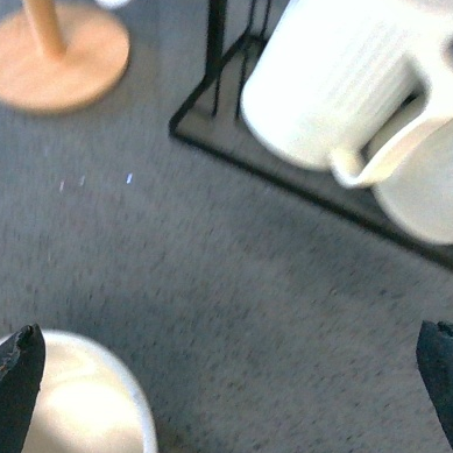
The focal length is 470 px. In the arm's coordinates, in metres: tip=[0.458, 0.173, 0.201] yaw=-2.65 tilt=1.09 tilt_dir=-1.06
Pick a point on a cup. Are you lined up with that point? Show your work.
Cup: pixel (373, 18)
Going straight down, the gripper lands at: (201, 448)
Offset right in the image ≈ 0.072 m
Offset up in the image ≈ 0.145 m
Image right, in the arm's axes = (cos(yaw), sin(yaw)) = (cos(-2.65), sin(-2.65)) = (-0.882, -0.472)
Image up, in the arm's axes = (-sin(yaw), cos(yaw)) = (0.472, -0.882)
Move = offset right × image right + offset up × image up = 0.072 × (-0.882, -0.472) + 0.145 × (0.472, -0.882) = (0.005, -0.162) m
Goal = tip + move = (0.458, 0.173) + (0.005, -0.162) = (0.463, 0.011) m
Distance to move = √(0.005² + (-0.162)²) = 0.162 m
Lined up (within 0.02 m)? 0.162 ≥ 0.02, so no
